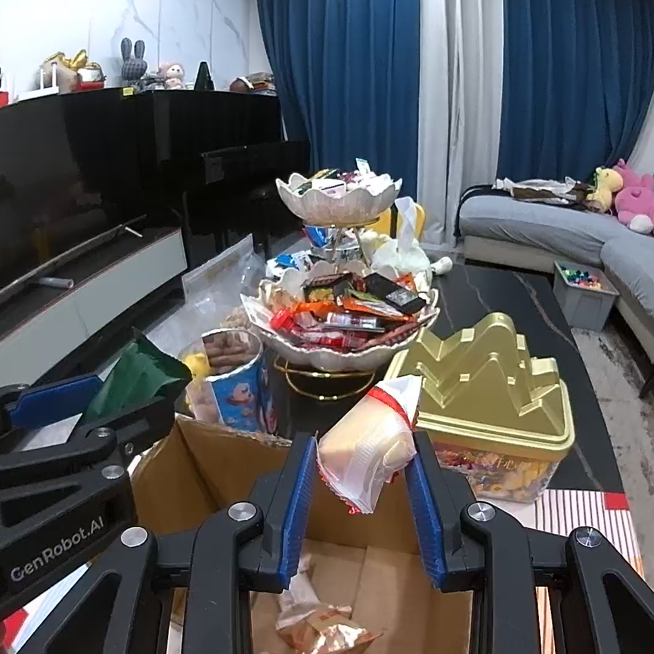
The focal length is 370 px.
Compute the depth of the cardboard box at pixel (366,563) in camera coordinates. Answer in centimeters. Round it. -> 30 cm
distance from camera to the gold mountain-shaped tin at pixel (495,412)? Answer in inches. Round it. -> 13 in
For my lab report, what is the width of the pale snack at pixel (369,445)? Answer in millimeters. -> 25 mm
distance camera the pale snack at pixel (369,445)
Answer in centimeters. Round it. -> 11 cm
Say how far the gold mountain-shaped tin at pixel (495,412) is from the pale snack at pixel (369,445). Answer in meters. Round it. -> 0.25 m
